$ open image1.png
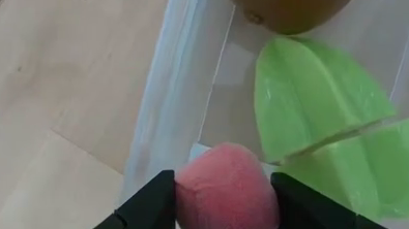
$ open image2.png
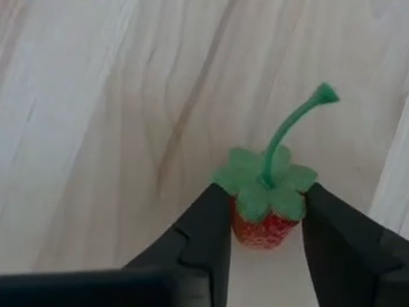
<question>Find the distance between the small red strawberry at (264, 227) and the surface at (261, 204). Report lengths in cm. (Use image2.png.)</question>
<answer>roughly 0.7 cm</answer>
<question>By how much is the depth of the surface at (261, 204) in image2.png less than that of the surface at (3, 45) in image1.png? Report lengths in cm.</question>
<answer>5.4 cm</answer>
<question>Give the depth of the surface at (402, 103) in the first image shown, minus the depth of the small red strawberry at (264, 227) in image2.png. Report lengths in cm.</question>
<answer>6.1 cm</answer>
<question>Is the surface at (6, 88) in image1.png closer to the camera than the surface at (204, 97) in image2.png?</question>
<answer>no</answer>
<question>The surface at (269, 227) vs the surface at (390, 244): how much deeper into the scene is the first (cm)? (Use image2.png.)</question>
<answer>roughly 2.9 cm</answer>
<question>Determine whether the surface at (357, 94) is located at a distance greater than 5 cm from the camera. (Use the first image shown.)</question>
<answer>yes</answer>
